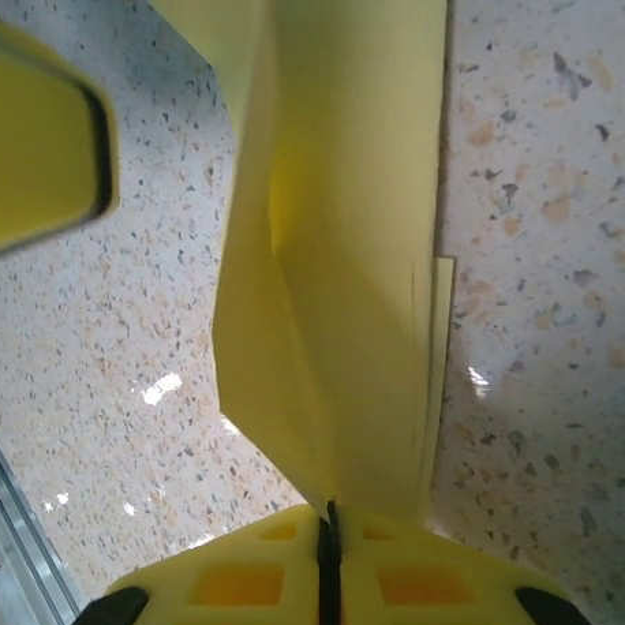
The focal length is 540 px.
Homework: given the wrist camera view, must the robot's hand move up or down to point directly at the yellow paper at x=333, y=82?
up

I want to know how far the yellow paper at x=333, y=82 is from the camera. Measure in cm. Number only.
9.4

